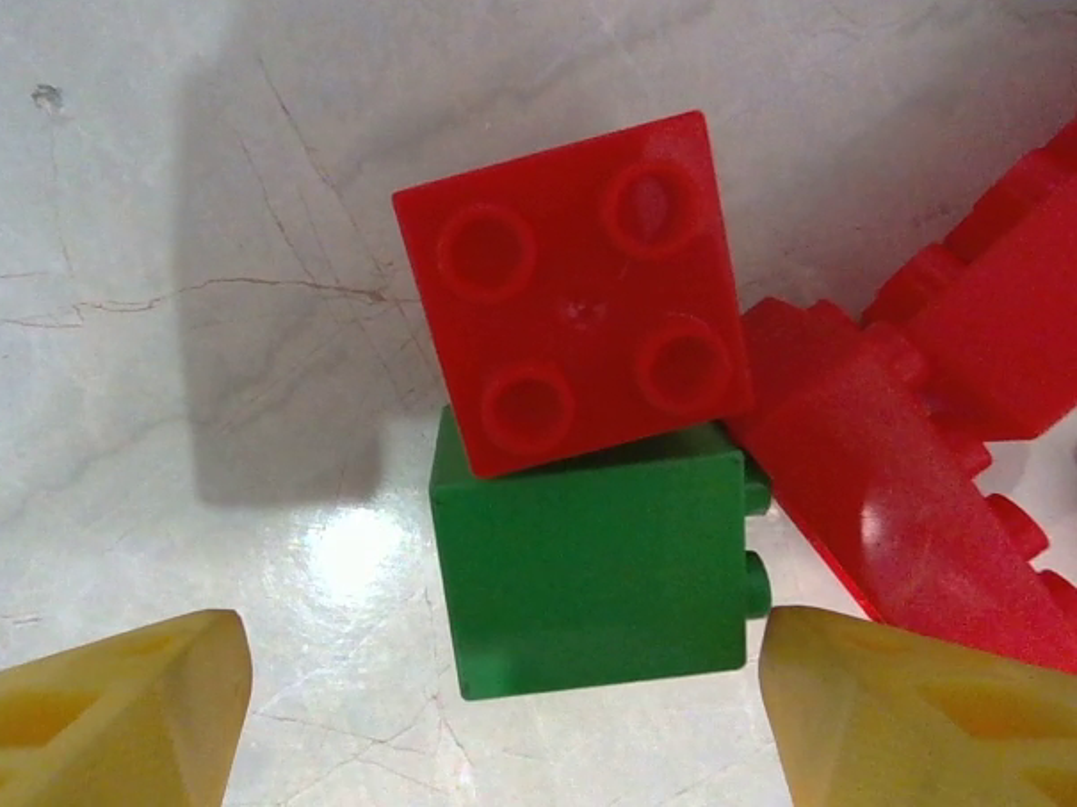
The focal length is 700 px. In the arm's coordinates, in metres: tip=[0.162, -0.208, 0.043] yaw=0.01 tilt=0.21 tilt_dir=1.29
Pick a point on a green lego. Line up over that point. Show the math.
Green lego: at (600, 567)
Going straight down, the gripper lands at: (503, 646)
Error right in the picture ≈ 0.012 m
Error up in the picture ≈ 0.013 m
Picture right, in the arm's axes = (cos(yaw), sin(yaw)) = (cos(0.01), sin(0.01)) = (1.000, 0.010)
Picture up, in the arm's axes = (-sin(yaw), cos(yaw)) = (-0.010, 1.000)
Move = error right × picture right + error up × picture up = 0.012 × (1.000, 0.010) + 0.013 × (-0.010, 1.000) = (0.012, 0.013) m
Target = tip + move = (0.162, -0.208) + (0.012, 0.013) = (0.174, -0.195) m
Distance to move = √(0.012² + 0.013²) = 0.018 m
Lined up before moving (within 0.02 m)? 0.018 < 0.02, so yes
